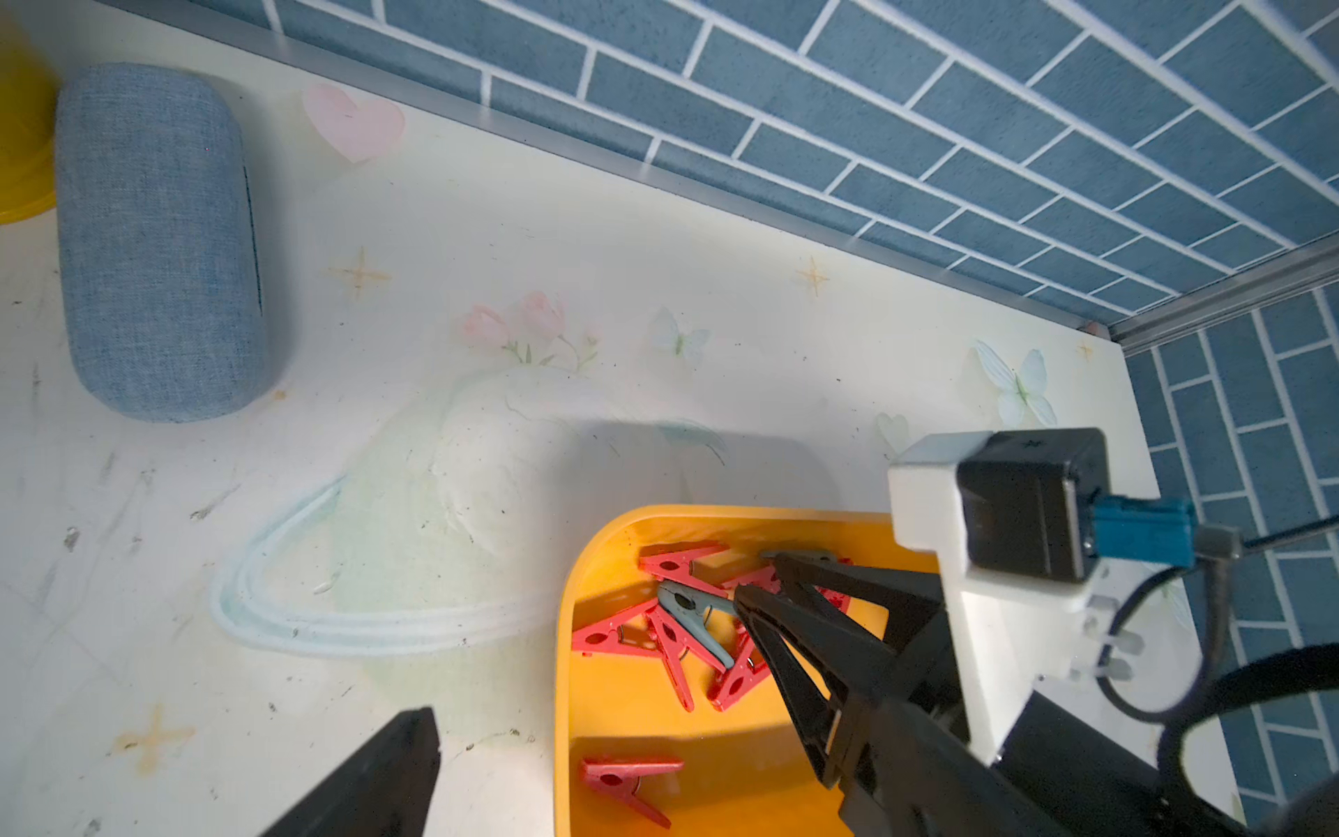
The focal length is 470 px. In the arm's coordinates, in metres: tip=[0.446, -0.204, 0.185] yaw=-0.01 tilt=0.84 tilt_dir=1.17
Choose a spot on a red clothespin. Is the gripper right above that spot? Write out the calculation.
Red clothespin: pixel (611, 777)
Where the gripper would land: (528, 639)
Offset right in the image ≈ 0.045 m
Offset up in the image ≈ -0.063 m
Image right, in the arm's axes = (cos(yaw), sin(yaw)) = (cos(-0.01), sin(-0.01)) = (1.000, -0.010)
Image up, in the arm's axes = (-sin(yaw), cos(yaw)) = (0.010, 1.000)
Move = offset right × image right + offset up × image up = 0.045 × (1.000, -0.010) + (-0.063) × (0.010, 1.000) = (0.044, -0.063) m
Goal = tip + move = (0.446, -0.204) + (0.044, -0.063) = (0.490, -0.267) m
Distance to move = √(0.044² + (-0.063)²) = 0.077 m
Lined up (within 0.02 m)? 0.077 ≥ 0.02, so no
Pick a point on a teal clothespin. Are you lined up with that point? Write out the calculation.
Teal clothespin: pixel (685, 602)
Where the gripper would land: (528, 639)
Offset right in the image ≈ 0.080 m
Offset up in the image ≈ 0.017 m
Image right, in the arm's axes = (cos(yaw), sin(yaw)) = (cos(-0.01), sin(-0.01)) = (1.000, -0.010)
Image up, in the arm's axes = (-sin(yaw), cos(yaw)) = (0.010, 1.000)
Move = offset right × image right + offset up × image up = 0.080 × (1.000, -0.010) + 0.017 × (0.010, 1.000) = (0.080, 0.016) m
Goal = tip + move = (0.446, -0.204) + (0.080, 0.016) = (0.526, -0.188) m
Distance to move = √(0.080² + 0.016²) = 0.082 m
Lined up (within 0.02 m)? 0.082 ≥ 0.02, so no
